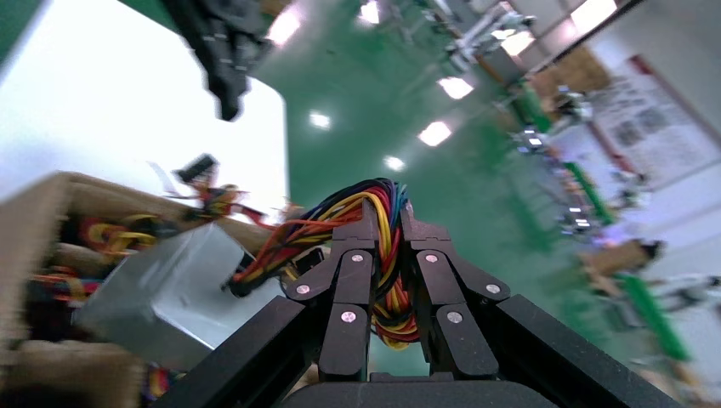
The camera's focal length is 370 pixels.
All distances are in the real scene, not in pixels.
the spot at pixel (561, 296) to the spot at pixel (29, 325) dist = 418.0 cm
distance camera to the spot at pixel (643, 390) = 6.9 cm
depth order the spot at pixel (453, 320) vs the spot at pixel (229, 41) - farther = The spot at pixel (229, 41)
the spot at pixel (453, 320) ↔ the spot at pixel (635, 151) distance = 566.6 cm
